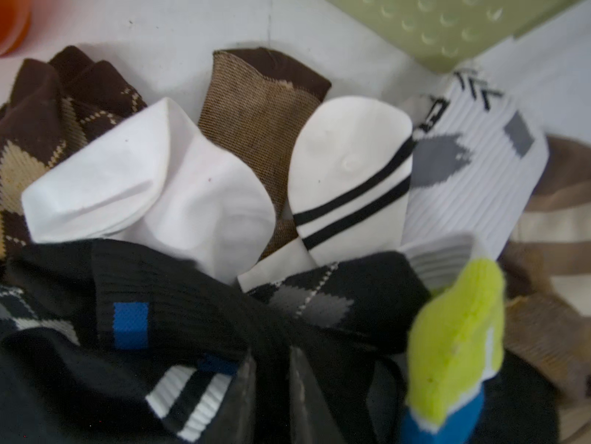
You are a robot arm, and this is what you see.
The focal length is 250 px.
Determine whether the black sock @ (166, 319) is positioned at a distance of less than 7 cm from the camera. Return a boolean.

False

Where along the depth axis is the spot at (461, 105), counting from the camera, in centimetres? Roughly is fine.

The depth is 14 cm.

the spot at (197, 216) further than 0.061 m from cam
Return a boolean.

True

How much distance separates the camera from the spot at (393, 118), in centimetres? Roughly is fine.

It's 13 cm away.

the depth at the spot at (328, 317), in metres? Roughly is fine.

Close to 0.11 m.

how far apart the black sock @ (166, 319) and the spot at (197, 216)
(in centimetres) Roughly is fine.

That's roughly 5 cm.

